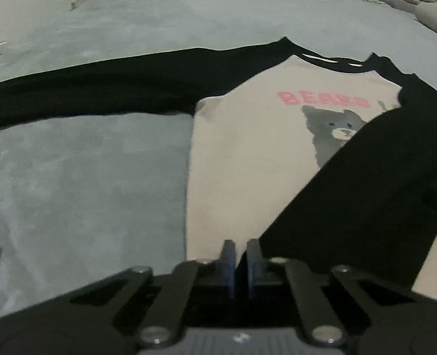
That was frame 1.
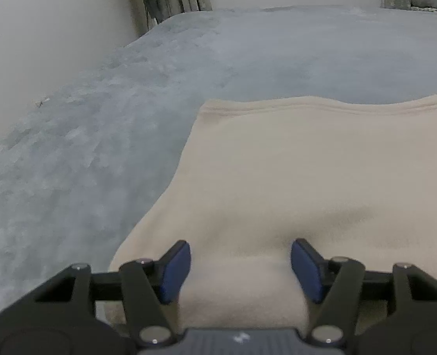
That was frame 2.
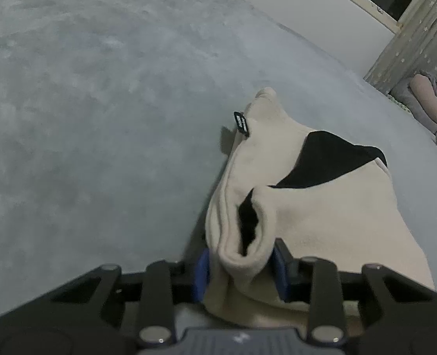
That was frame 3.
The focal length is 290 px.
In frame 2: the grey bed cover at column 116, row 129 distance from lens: 34 centimetres
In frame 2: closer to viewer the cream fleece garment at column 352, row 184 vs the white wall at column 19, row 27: the cream fleece garment
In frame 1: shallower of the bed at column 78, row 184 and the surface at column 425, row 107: the bed at column 78, row 184
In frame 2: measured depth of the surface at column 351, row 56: 43 centimetres
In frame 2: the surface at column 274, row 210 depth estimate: 16 centimetres
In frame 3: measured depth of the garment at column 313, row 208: 18 centimetres
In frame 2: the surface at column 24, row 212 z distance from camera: 23 centimetres
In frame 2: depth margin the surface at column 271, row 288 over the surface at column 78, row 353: 7 centimetres
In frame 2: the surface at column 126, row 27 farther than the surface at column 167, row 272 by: 176 centimetres
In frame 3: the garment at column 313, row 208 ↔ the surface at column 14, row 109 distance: 21 centimetres
